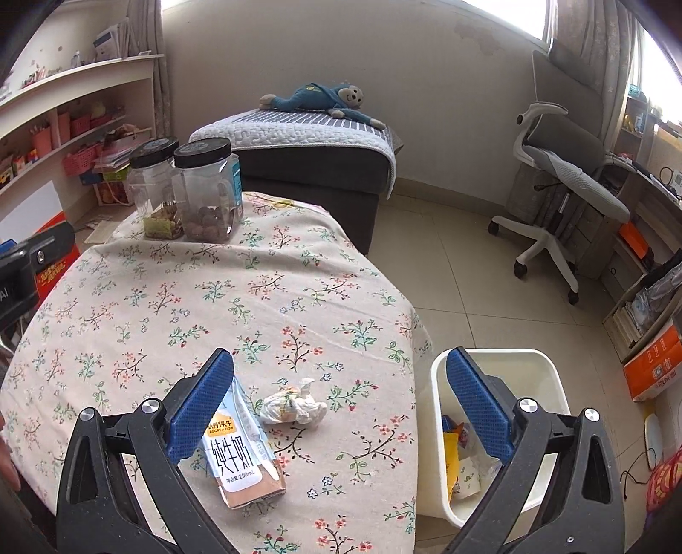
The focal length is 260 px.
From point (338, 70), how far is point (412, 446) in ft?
4.126

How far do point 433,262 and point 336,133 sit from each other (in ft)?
1.762

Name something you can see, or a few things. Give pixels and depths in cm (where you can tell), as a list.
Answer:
- office chair (562, 179)
- flowered tablecloth (179, 298): 30.2 cm
- white bin (550, 383): 27.1 cm
- small milk carton (242, 451): 16.8 cm
- crumpled white tissue (293, 404): 20.8 cm

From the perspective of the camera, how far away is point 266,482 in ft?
0.483

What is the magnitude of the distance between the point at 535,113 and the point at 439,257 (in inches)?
29.71

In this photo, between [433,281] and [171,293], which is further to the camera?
[433,281]

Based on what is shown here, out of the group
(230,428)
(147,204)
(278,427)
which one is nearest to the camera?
(230,428)

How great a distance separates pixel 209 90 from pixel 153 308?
1.211 m

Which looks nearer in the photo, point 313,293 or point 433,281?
point 313,293

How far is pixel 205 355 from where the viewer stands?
0.252 m

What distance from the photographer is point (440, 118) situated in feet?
3.221

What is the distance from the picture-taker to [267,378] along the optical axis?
0.811 feet

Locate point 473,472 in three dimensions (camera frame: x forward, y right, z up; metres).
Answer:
(0.322, 0.231, -0.338)

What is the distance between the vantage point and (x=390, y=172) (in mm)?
582

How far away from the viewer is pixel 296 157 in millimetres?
573

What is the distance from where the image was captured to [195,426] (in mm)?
69

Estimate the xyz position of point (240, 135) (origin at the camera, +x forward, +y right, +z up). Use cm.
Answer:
(56.0, -25.4, 36.0)

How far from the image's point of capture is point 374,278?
0.383m
